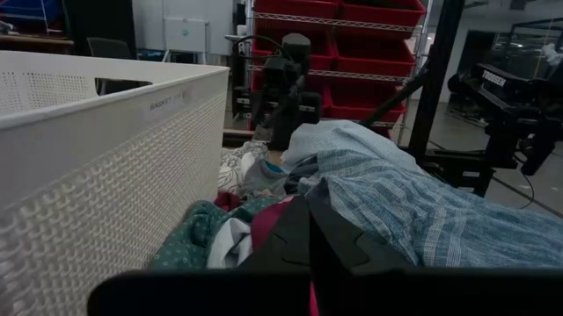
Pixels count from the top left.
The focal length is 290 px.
I'd like the distance from the camera to the red garment located at 227,201. In centimetres, please. Use a full sentence.
The camera depth at the red garment located at 227,201 is 39.1 centimetres.
In the wrist camera image, what side-to-side and up-down translation aligns the tool tip with the teal garment located at 182,254 in centimetres? Use a full sentence.
Lining the jaws up with the teal garment located at 182,254 requires a translation of 7.9 centimetres left and 7.0 centimetres down.
What's the lateral misalignment of the red garment located at 227,201 relative to the jaws in centimetres? Use a full sentence.
With respect to the gripper tips, the lateral displacement of the red garment located at 227,201 is 8.8 centimetres left.
Estimate how far the white-grey patterned cloth located at 231,179 sits to the left or right of the gripper tips. In centimetres, please. Use a full sentence.
Taken left-right from the claw, the white-grey patterned cloth located at 231,179 is located 9.4 centimetres left.
Checking alignment with the grey garment located at 265,178: does the arm go left or right? Use a full sentence.
Relative to the gripper, the grey garment located at 265,178 is on the left.
